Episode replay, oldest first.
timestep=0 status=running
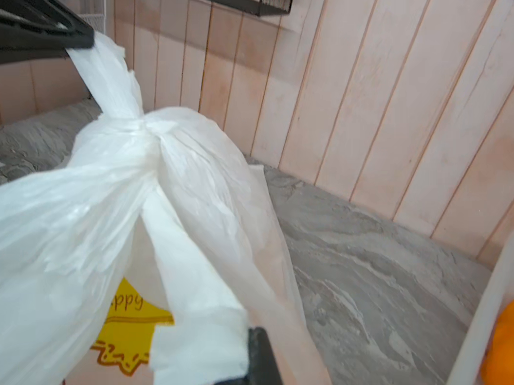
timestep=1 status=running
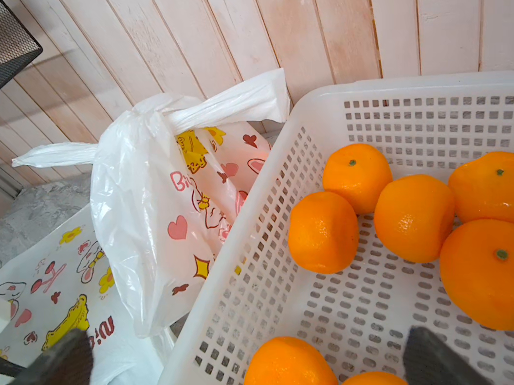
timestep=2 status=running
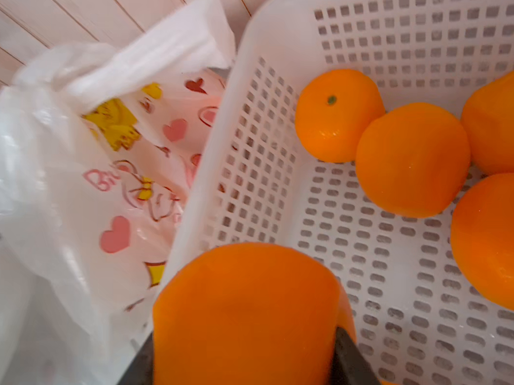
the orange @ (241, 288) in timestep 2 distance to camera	8 centimetres
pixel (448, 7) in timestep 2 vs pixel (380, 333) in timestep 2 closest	pixel (448, 7) in timestep 2
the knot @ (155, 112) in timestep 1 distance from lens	34 centimetres
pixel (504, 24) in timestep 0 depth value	43 centimetres
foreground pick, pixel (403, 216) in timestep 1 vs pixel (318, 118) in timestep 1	pixel (403, 216) in timestep 1
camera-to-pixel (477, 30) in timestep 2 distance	22 centimetres
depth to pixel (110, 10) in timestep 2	40 centimetres
